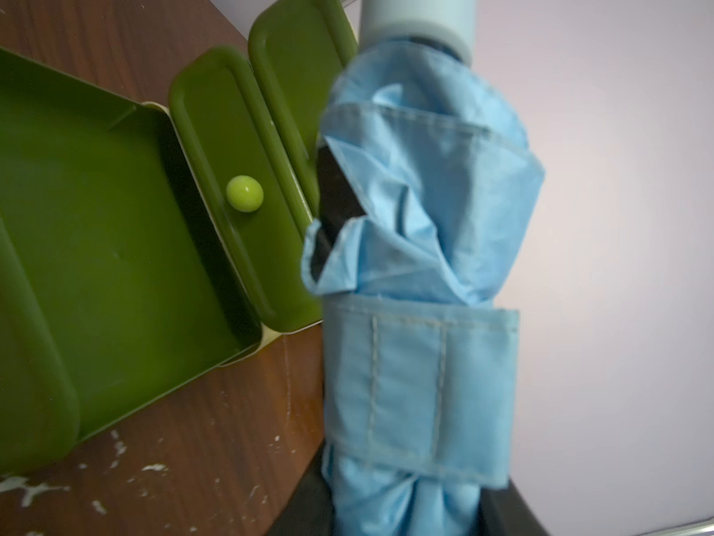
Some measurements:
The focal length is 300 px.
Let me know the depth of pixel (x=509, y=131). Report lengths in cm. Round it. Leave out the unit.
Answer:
6
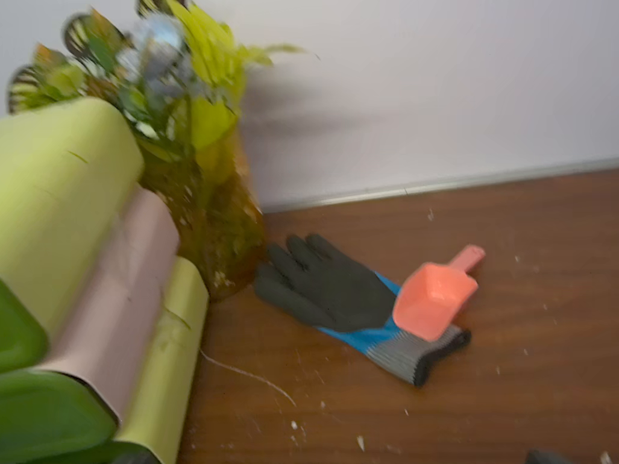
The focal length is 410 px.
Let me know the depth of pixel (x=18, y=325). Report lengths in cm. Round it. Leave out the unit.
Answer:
21
